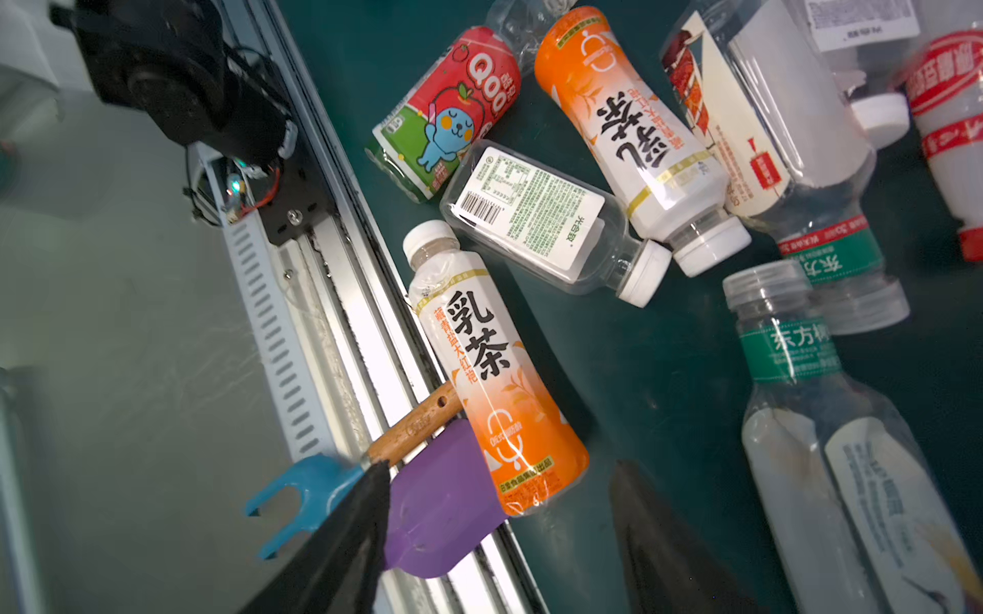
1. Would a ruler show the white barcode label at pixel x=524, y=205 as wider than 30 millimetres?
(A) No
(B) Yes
(B) Yes
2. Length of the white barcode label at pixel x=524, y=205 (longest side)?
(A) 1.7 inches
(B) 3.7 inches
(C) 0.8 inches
(B) 3.7 inches
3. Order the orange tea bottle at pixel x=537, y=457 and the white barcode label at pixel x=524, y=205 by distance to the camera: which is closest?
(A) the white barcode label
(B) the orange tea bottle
(B) the orange tea bottle
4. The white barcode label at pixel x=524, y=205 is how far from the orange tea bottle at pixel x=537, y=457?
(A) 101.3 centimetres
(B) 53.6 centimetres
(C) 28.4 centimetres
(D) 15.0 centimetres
(D) 15.0 centimetres
